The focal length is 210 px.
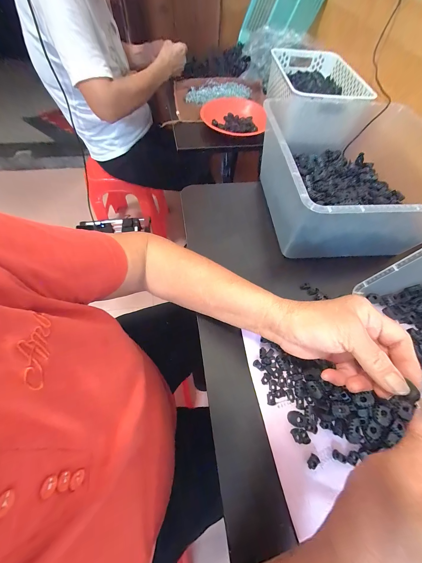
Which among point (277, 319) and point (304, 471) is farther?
point (304, 471)

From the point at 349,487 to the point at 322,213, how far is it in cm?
26.6

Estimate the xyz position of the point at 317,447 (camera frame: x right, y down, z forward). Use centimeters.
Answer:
(13.1, 20.3, 26.1)

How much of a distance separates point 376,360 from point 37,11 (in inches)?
34.55

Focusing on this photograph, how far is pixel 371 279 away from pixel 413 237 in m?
0.101

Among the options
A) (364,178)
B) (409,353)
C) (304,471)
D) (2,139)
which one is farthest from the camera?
(2,139)

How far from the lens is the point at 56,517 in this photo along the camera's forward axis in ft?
0.502

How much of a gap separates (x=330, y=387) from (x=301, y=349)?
0.110 metres

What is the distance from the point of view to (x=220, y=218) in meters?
0.589

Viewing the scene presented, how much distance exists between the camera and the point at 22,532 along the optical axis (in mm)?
135

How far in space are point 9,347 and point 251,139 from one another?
0.664 meters

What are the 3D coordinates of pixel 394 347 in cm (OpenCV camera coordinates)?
(17.3, 6.2, 20.1)

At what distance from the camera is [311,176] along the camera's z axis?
43.5 cm

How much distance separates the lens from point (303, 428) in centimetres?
26.9

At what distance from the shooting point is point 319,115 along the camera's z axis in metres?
0.534

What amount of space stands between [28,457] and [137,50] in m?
1.202

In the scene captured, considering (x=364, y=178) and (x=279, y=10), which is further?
(x=279, y=10)

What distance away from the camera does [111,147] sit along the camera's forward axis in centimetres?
79.6

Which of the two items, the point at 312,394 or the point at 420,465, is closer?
the point at 420,465

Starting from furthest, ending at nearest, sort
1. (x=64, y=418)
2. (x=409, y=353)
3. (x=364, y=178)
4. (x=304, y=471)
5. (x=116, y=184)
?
(x=116, y=184) > (x=364, y=178) > (x=304, y=471) > (x=409, y=353) > (x=64, y=418)

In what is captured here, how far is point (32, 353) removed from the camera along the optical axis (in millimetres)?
165

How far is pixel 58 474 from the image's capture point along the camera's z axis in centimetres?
16.3

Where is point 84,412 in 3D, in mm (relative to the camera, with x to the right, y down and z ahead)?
(-112, 116, 189)
